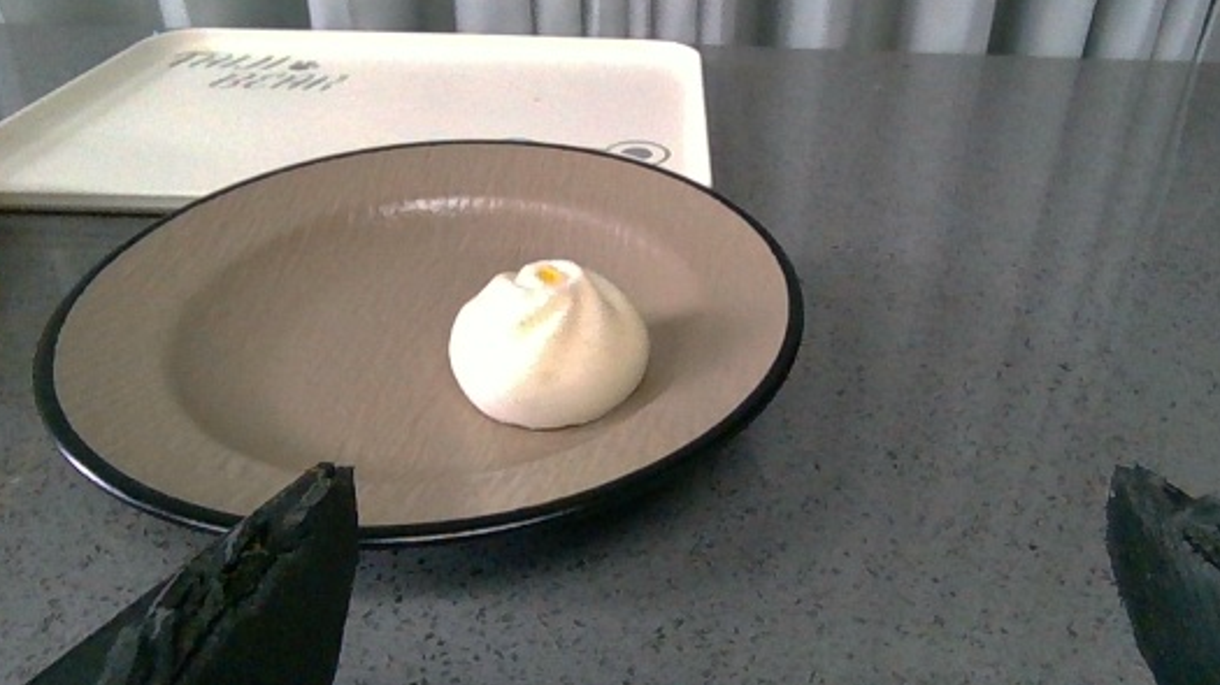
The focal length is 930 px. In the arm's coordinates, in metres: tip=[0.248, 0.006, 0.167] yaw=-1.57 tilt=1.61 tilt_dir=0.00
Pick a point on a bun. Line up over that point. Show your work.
Bun: pixel (551, 344)
Spot straight below the gripper: below the image
Offset right in the image: about -0.033 m
Offset up in the image: about 0.139 m
Image right, in the arm's axes = (cos(yaw), sin(yaw)) = (cos(-1.57), sin(-1.57)) = (0.001, -1.000)
Image up, in the arm's axes = (-sin(yaw), cos(yaw)) = (1.000, 0.001)
Move = offset right * image right + offset up * image up = -0.033 * (0.001, -1.000) + 0.139 * (1.000, 0.001) = (0.139, 0.033) m
New position = tip + move = (0.248, 0.006) + (0.139, 0.033) = (0.387, 0.039) m
Distance to move = sqrt(0.139^2 + 0.033^2) = 0.143 m
Lined up to begin with (within 0.02 m)? 0.143 >= 0.02, so no
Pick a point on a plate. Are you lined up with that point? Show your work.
Plate: pixel (242, 344)
Spot straight below the gripper: below the image
Offset right in the image: about -0.137 m
Offset up in the image: about 0.175 m
Image right, in the arm's axes = (cos(yaw), sin(yaw)) = (cos(-1.57), sin(-1.57)) = (0.001, -1.000)
Image up, in the arm's axes = (-sin(yaw), cos(yaw)) = (1.000, 0.001)
Move = offset right * image right + offset up * image up = -0.137 * (0.001, -1.000) + 0.175 * (1.000, 0.001) = (0.175, 0.137) m
New position = tip + move = (0.248, 0.006) + (0.175, 0.137) = (0.423, 0.143) m
Distance to move = sqrt(0.175^2 + 0.137^2) = 0.222 m
Lined up (within 0.02 m)? 0.222 >= 0.02, so no
